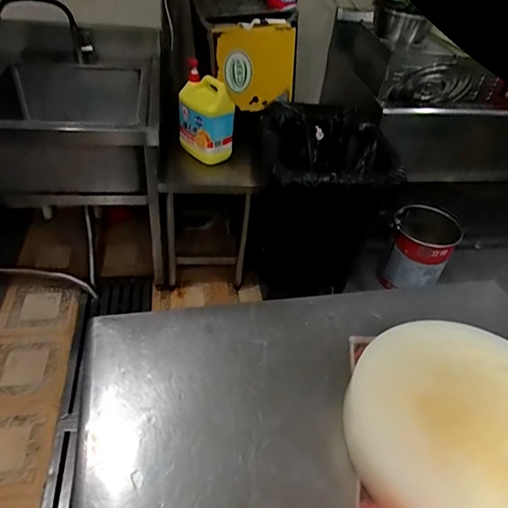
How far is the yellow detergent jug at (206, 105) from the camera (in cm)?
156.6
